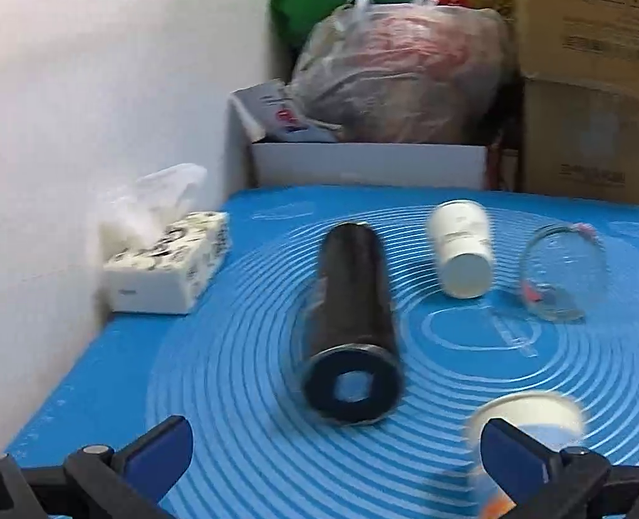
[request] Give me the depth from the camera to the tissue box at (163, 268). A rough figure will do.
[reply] The tissue box at (163, 268) sits about 41 cm away.
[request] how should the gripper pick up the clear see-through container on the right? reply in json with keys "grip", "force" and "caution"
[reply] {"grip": "close the fingers around its sides", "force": "gentle but steady", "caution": "it may be breakable and could roll, so don't squeeze hard or knock it"}
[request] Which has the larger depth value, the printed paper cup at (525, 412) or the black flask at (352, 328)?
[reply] The black flask is further away.
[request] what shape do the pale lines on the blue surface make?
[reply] concentric rounded rings
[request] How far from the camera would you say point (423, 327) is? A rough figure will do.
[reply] Approximately 38 cm.
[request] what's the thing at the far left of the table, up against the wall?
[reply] a box of tissues
